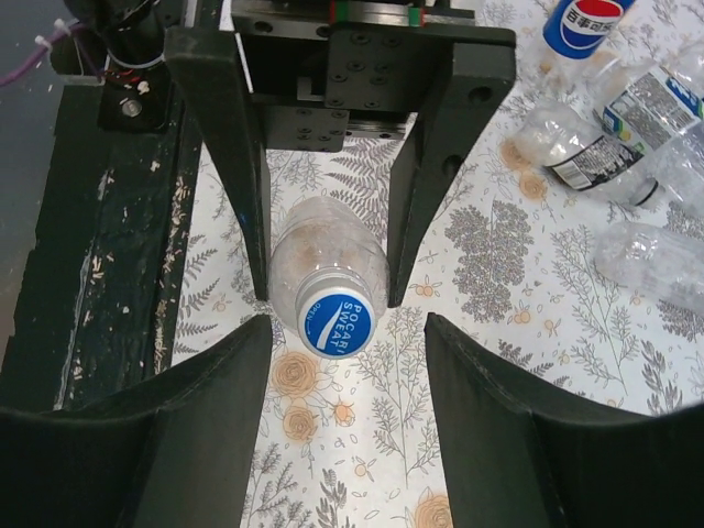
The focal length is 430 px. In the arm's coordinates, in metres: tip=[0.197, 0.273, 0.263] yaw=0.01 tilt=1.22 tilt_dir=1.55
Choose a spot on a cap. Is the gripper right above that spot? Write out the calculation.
Cap: pixel (336, 316)
Going straight down, the gripper lands at: (346, 331)
Gap right in the image ≈ -0.004 m
Gap up in the image ≈ 0.005 m
Image right, in the arm's axes = (cos(yaw), sin(yaw)) = (cos(0.01), sin(0.01)) = (1.000, 0.010)
Image up, in the arm's axes = (-sin(yaw), cos(yaw)) = (-0.010, 1.000)
Move = gap right · image right + gap up · image up = -0.004 · (1.000, 0.010) + 0.005 · (-0.010, 1.000) = (-0.004, 0.005) m
Goal = tip + move = (0.197, 0.273) + (-0.004, 0.005) = (0.193, 0.278) m
Length of the move = √((-0.004)² + 0.005²) = 0.006 m
Lined up (within 0.02 m)? 0.006 < 0.02, so yes
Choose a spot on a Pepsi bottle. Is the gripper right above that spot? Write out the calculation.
Pepsi bottle: pixel (580, 24)
Going straight down, the gripper lands at: (346, 331)
Gap right in the image ≈ 0.222 m
Gap up in the image ≈ 0.314 m
Image right, in the arm's axes = (cos(yaw), sin(yaw)) = (cos(0.01), sin(0.01)) = (1.000, 0.010)
Image up, in the arm's axes = (-sin(yaw), cos(yaw)) = (-0.010, 1.000)
Move = gap right · image right + gap up · image up = 0.222 · (1.000, 0.010) + 0.314 · (-0.010, 1.000) = (0.219, 0.316) m
Goal = tip + move = (0.197, 0.273) + (0.219, 0.316) = (0.416, 0.589) m
Length of the move = √(0.219² + 0.316²) = 0.384 m
Lined up (within 0.02 m)? 0.384 ≥ 0.02, so no
